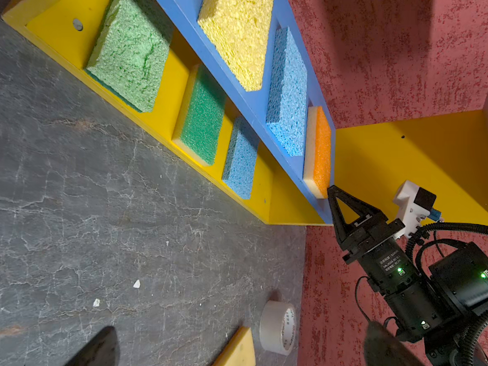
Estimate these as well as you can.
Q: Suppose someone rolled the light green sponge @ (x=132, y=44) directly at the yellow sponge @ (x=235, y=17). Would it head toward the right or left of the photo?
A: Right.
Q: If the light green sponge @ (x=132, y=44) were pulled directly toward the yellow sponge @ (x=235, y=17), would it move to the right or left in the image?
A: Right.
